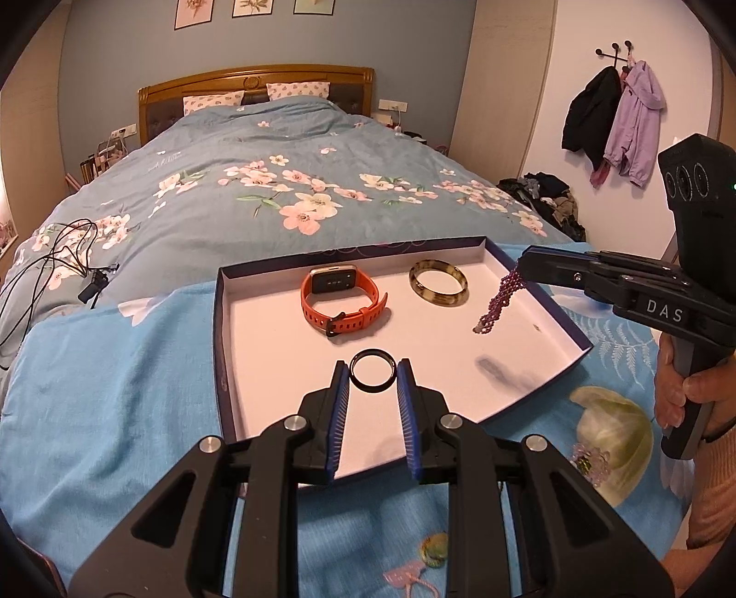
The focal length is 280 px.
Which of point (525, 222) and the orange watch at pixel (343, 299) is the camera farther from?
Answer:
Point (525, 222) lies farther out.
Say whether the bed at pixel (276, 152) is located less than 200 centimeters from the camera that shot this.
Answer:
Yes.
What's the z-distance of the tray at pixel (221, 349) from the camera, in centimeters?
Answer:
I'd estimate 17.1 centimeters.
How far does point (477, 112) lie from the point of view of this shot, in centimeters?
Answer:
I'd estimate 191.1 centimeters.
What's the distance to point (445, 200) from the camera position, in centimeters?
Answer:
Close to 71.3 centimeters.
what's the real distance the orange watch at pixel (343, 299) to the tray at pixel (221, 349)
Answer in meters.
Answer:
approx 0.117 meters
